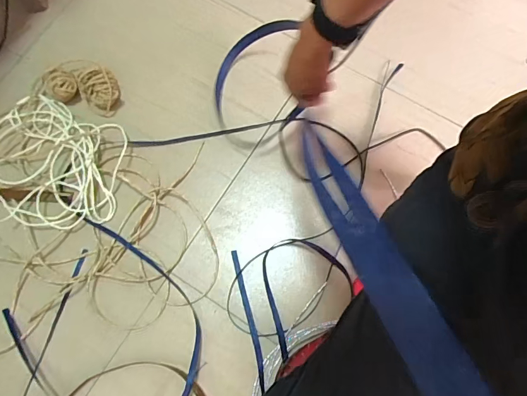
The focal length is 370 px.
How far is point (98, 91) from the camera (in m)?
0.802
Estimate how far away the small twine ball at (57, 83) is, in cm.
81.9
